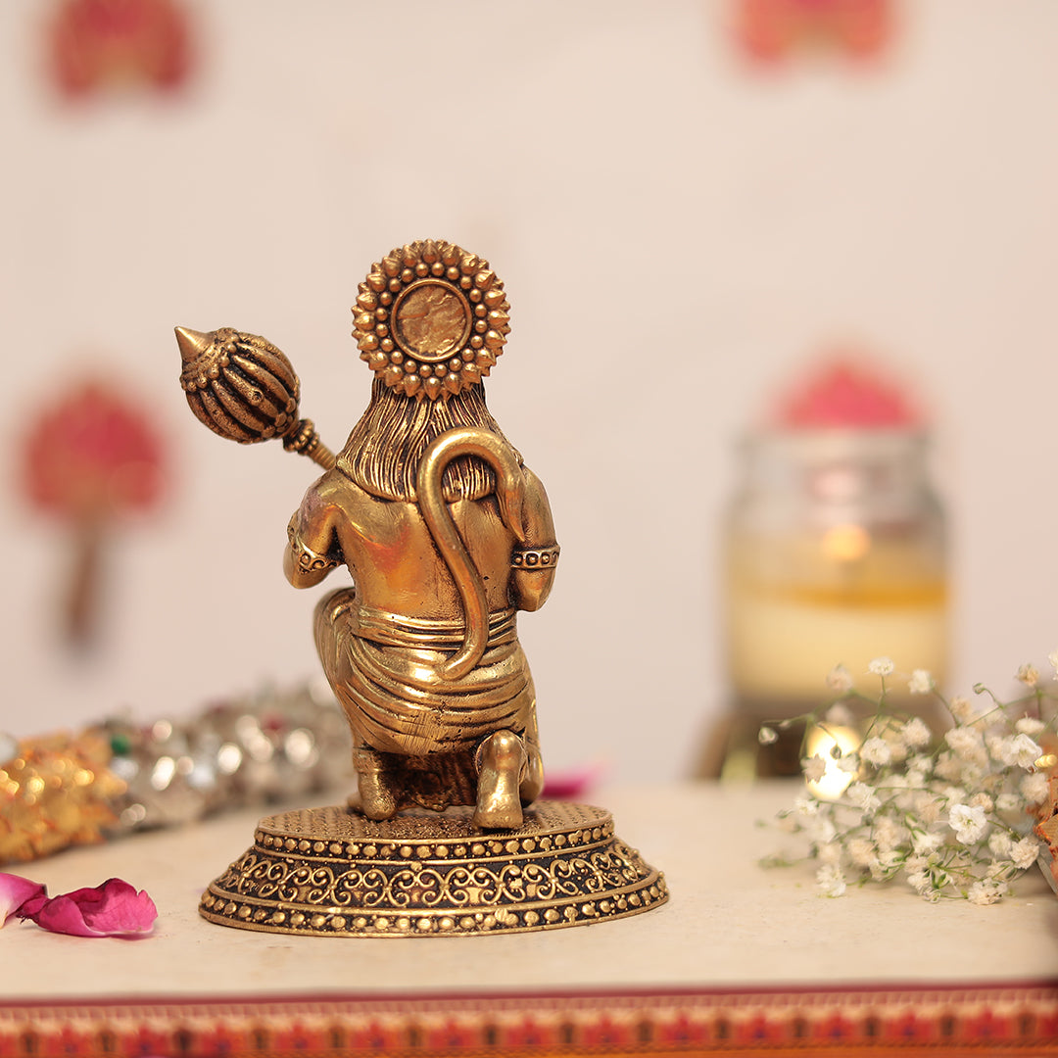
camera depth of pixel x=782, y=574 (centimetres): 62.8
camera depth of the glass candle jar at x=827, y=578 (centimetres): 62.0
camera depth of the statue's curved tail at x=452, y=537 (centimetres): 40.3
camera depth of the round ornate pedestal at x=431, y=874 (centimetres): 39.0
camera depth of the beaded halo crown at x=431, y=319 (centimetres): 41.1
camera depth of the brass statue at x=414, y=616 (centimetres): 40.6
